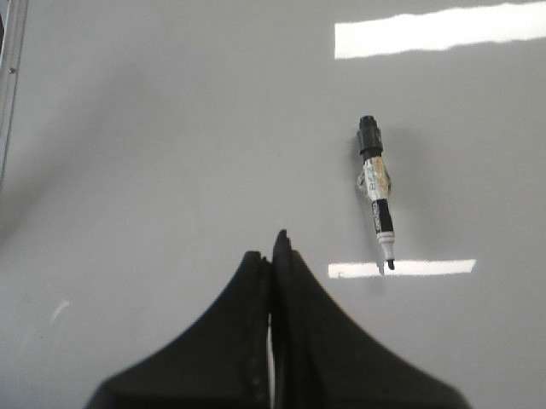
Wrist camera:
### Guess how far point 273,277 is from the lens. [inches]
4.5

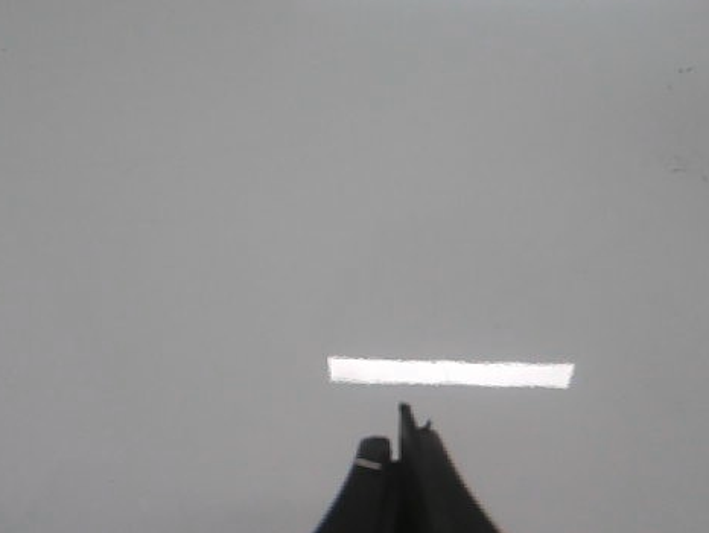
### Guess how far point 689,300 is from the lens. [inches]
15.0

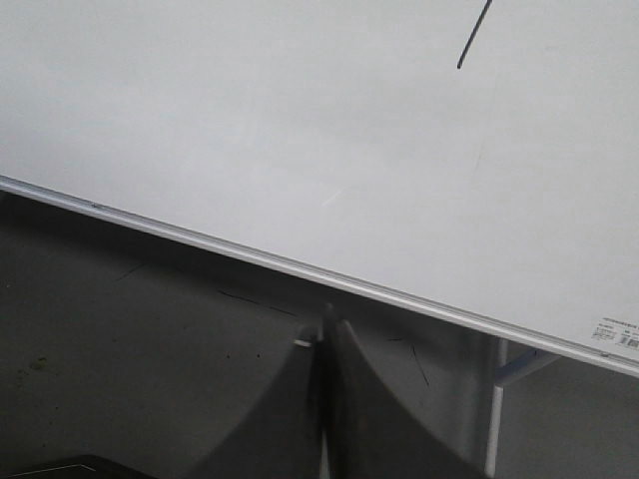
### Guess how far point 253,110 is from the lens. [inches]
16.7

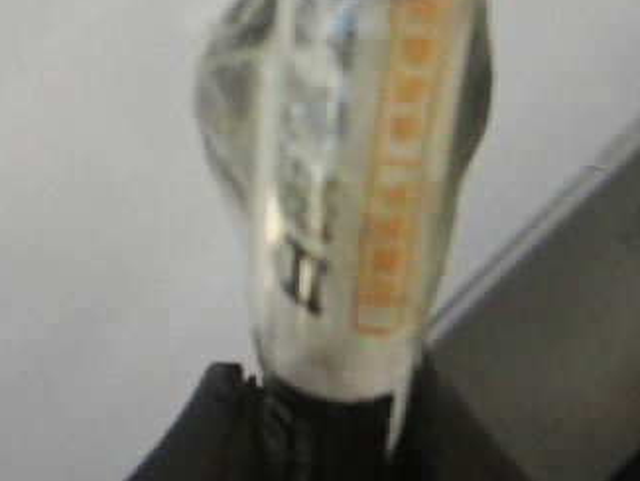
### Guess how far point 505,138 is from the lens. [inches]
14.7

